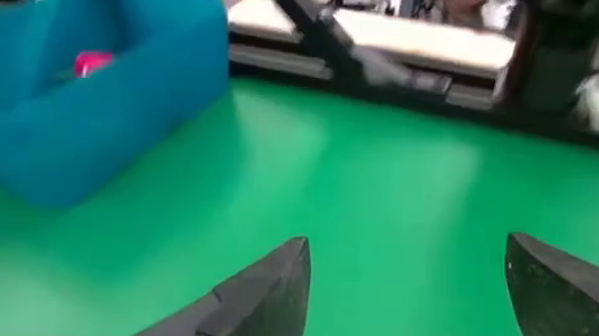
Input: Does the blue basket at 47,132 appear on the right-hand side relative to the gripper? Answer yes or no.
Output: no
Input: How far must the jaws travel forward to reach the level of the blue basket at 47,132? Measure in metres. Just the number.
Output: 0.106
